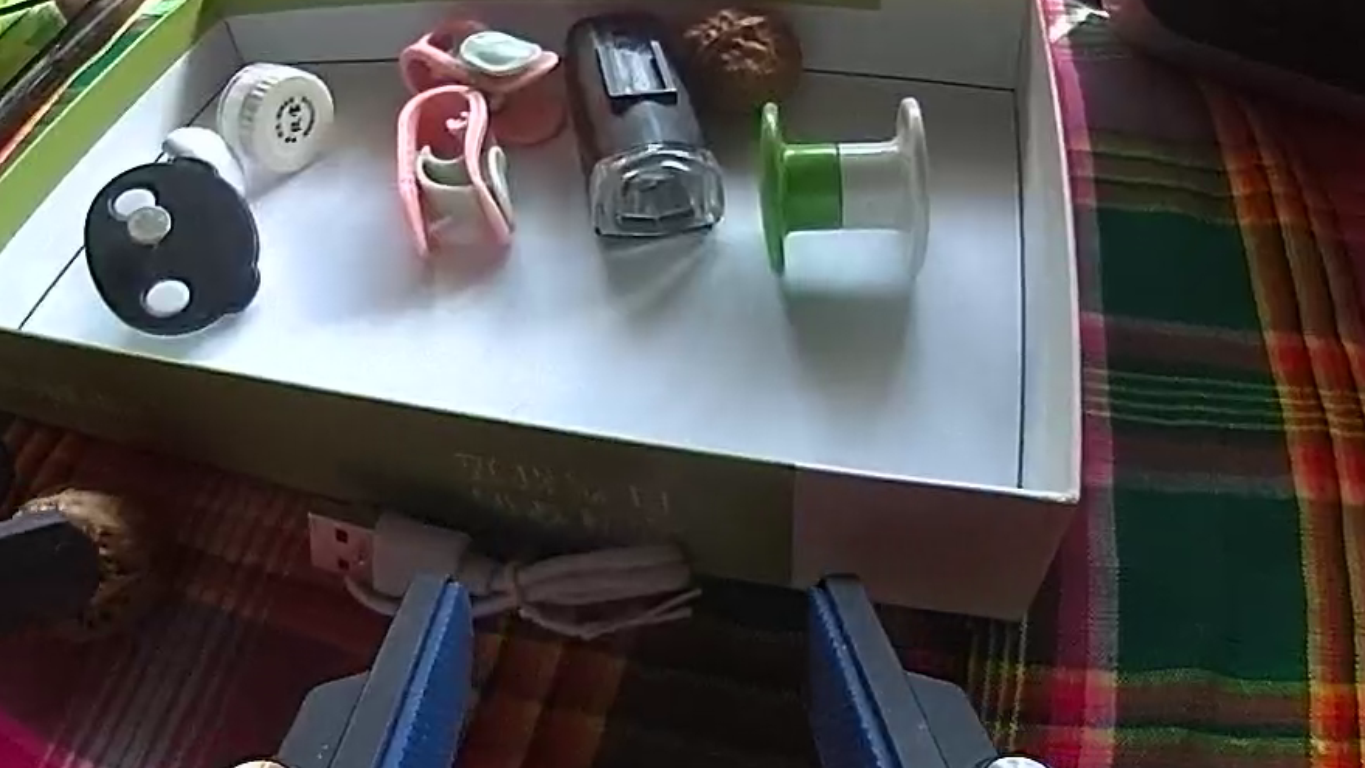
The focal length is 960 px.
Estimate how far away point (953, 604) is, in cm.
13.5
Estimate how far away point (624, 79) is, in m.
0.205
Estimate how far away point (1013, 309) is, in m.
0.176
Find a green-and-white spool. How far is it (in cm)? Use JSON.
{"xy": [808, 183], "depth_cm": 17.2}
